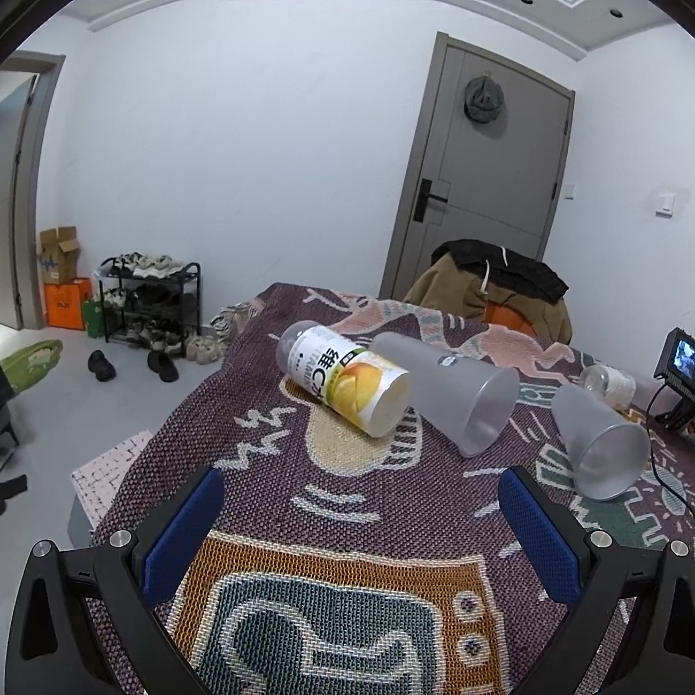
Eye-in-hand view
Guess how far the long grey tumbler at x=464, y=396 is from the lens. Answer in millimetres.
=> About 251 millimetres
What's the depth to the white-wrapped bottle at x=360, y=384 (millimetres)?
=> About 256 millimetres
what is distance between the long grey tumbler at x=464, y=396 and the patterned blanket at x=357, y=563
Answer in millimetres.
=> About 149 millimetres
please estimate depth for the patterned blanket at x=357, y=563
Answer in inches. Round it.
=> About 7 inches
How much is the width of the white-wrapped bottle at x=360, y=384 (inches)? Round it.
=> About 2 inches
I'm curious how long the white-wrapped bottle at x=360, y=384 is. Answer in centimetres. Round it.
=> About 13 centimetres
